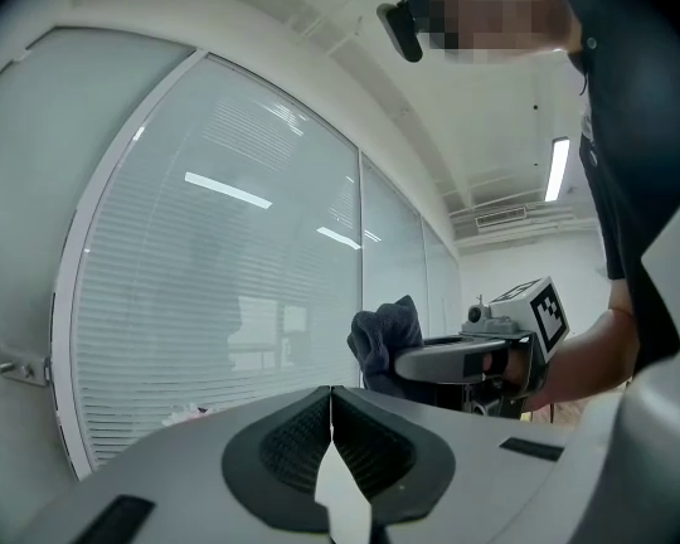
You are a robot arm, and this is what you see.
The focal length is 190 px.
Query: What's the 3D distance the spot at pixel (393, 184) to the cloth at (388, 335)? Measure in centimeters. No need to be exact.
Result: 160
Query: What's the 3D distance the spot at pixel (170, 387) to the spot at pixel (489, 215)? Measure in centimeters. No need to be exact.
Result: 385
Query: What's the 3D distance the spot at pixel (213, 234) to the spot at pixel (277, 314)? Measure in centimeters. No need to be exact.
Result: 32
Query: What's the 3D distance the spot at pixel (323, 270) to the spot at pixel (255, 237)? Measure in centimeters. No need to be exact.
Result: 30
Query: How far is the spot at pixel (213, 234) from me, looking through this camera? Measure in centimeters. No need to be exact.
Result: 50
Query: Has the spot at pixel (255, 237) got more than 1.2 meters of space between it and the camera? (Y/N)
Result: N
